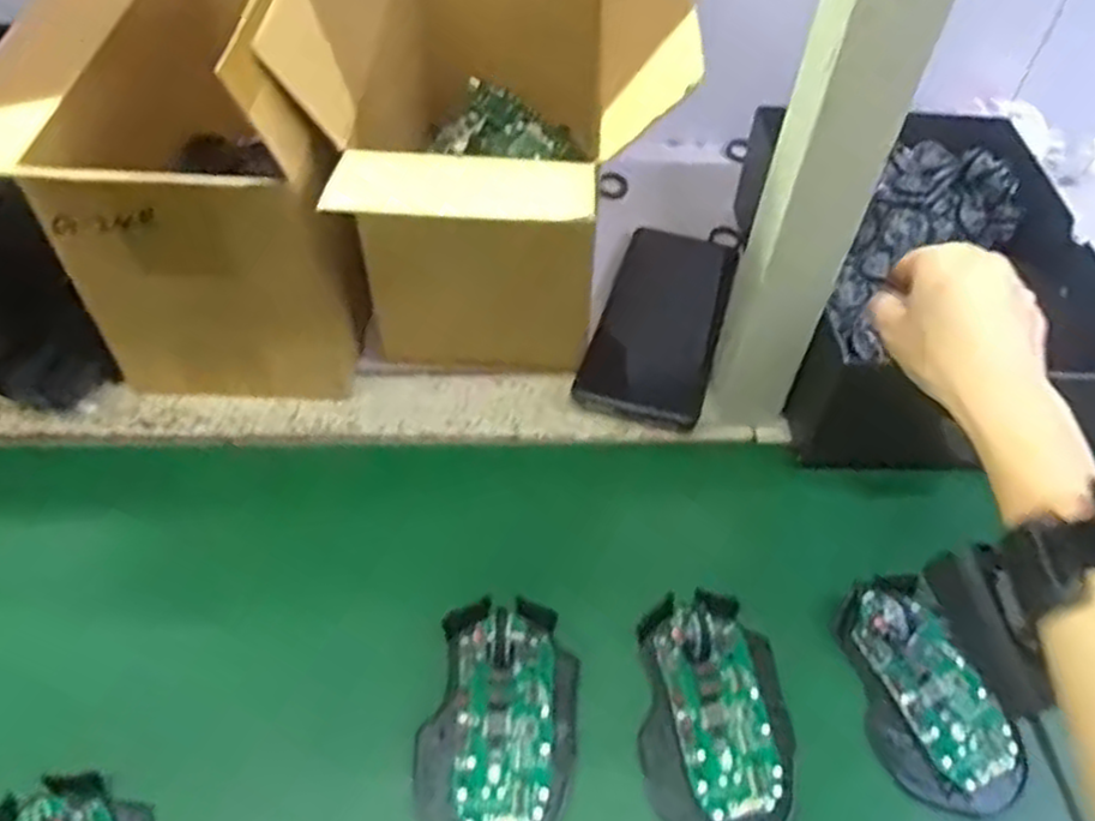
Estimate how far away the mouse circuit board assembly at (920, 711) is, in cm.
43.7
